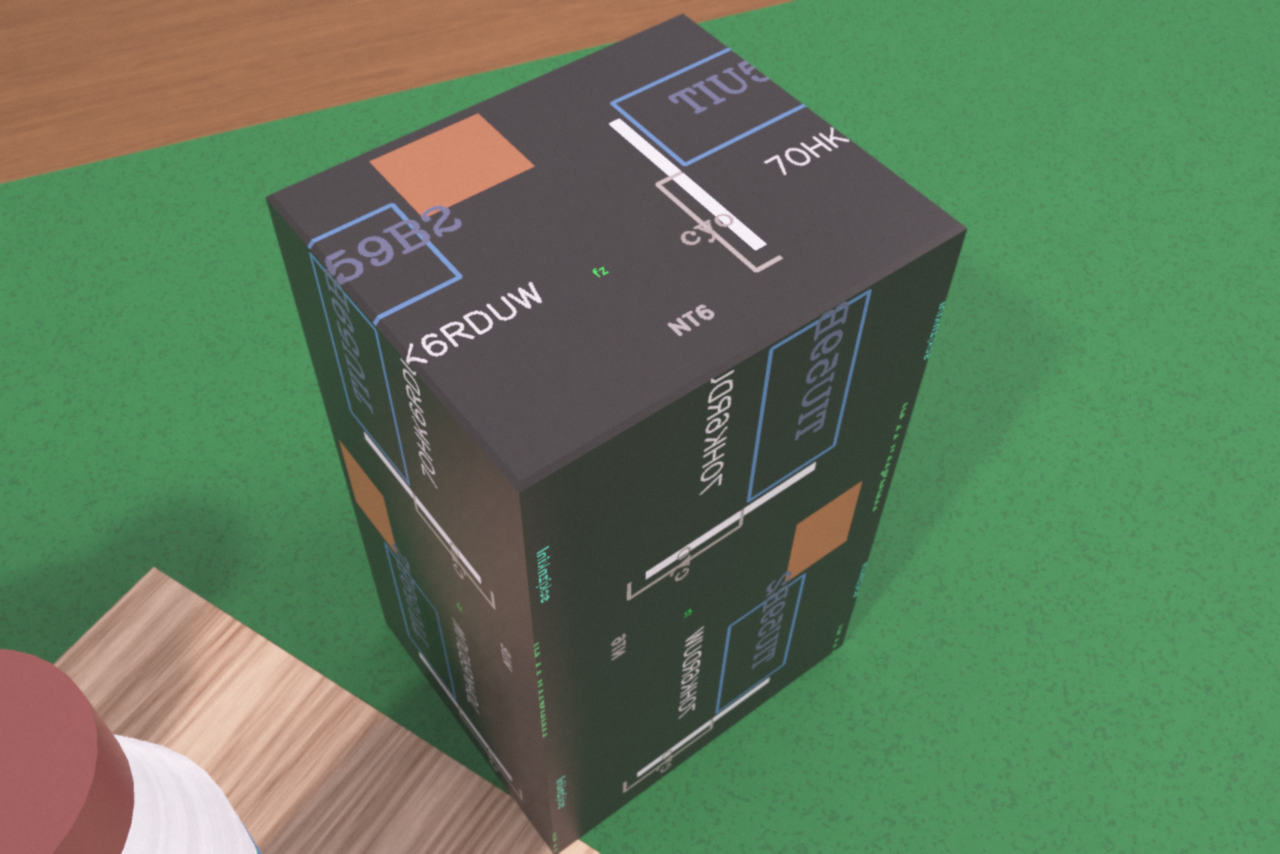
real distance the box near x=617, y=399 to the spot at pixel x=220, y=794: 7.4 centimeters
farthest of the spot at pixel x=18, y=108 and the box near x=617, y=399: The spot at pixel x=18, y=108
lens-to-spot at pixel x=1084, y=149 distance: 38.4 centimeters
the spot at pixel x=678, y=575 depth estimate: 19.5 centimeters
